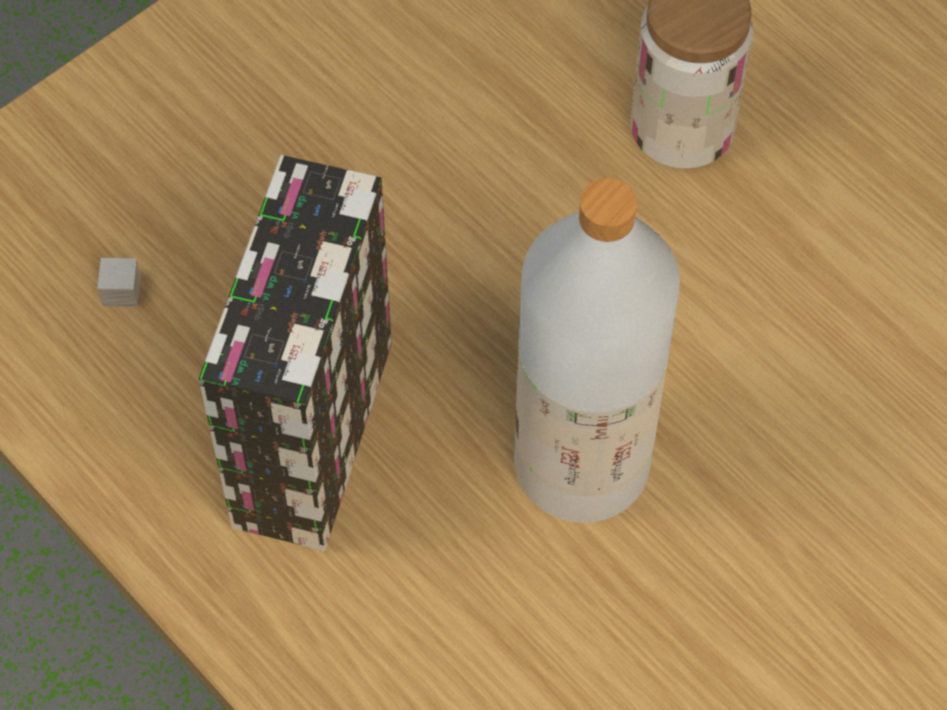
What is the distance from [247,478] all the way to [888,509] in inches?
16.17

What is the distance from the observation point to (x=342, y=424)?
1386 millimetres

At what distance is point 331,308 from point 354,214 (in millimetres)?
64

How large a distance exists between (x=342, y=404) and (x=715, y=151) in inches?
13.83

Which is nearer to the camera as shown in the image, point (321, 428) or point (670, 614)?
point (321, 428)

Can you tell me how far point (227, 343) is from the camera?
1.269 metres

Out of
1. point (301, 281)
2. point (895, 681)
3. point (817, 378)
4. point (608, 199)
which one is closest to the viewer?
point (608, 199)

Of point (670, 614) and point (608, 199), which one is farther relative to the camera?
point (670, 614)

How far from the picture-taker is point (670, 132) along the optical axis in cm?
152.9

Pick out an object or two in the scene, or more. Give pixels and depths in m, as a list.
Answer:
- block (119,282): 1.497 m
- bottle (593,356): 1.246 m

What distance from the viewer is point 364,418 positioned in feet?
4.799

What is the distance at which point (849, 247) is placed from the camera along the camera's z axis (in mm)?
1539

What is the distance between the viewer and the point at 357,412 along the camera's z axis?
1.430 metres

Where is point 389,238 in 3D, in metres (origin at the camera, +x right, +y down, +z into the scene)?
(-0.057, -0.079, 1.542)

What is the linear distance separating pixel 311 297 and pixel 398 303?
9.35 inches

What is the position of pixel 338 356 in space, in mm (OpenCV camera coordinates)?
(-79, 1, 1321)

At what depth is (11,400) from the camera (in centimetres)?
148.1

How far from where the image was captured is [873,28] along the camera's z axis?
1.628 m
